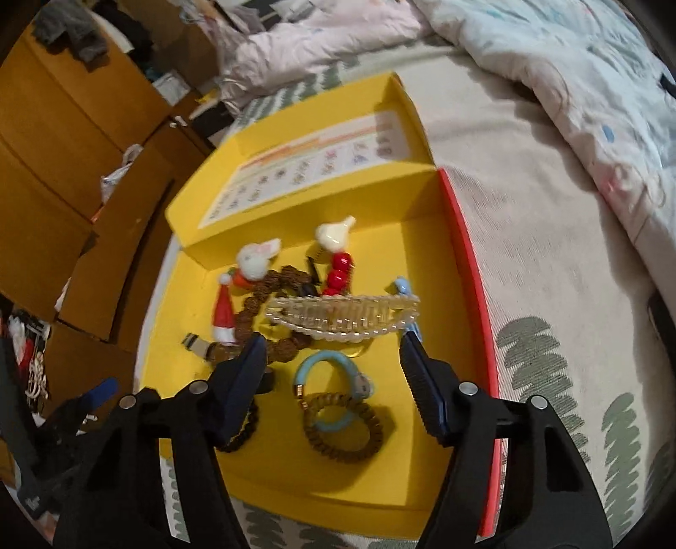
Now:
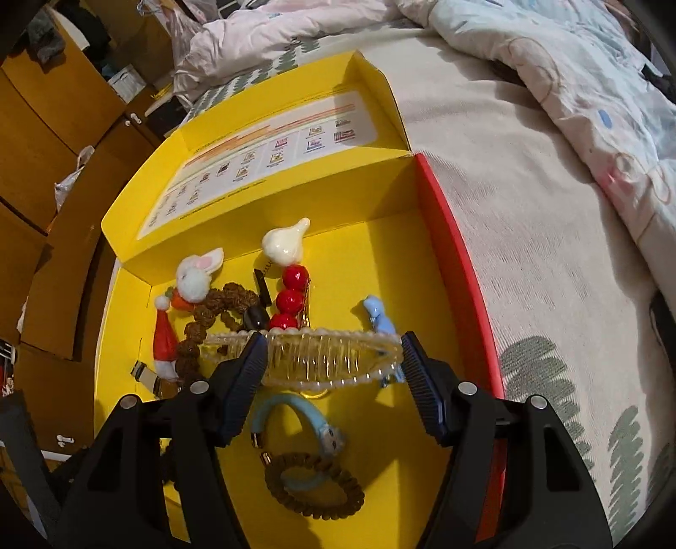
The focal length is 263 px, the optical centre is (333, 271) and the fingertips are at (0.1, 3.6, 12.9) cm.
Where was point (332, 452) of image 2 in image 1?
[361, 393]
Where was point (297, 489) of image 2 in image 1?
[328, 430]
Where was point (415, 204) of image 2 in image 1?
[439, 210]
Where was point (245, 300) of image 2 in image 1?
[300, 278]
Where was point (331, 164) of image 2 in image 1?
[373, 174]
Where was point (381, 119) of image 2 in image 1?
[413, 137]
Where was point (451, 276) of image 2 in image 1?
[463, 267]
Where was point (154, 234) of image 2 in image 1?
[217, 224]
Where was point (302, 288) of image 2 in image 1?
[347, 270]
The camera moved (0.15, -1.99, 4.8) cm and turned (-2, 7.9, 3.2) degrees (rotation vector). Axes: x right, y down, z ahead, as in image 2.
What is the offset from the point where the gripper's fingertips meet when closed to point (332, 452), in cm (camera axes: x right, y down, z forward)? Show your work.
Match in image 1: (361, 393)
Lens distortion: too large to triangulate
Depth ≈ 11.3 cm
Right of the camera ≈ -0.1 cm
Down from the camera ≈ 9.5 cm
From the fingertips = (right, down, depth) − fingertips = (-0.1, 9.5, 11.3) − (0.1, 3.6, 12.9) = (-0.2, 5.9, -1.6) cm
Between the fingers? no
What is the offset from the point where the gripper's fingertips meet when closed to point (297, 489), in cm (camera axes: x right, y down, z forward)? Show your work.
Match in image 1: (328, 430)
Lens distortion: too large to triangulate
Depth ≈ 11.0 cm
Right of the camera ≈ -2.1 cm
Down from the camera ≈ 12.5 cm
From the fingertips = (right, down, depth) − fingertips = (-2.1, 12.5, 11.0) − (0.1, 3.6, 12.9) = (-2.2, 8.9, -1.9) cm
Between the fingers? no
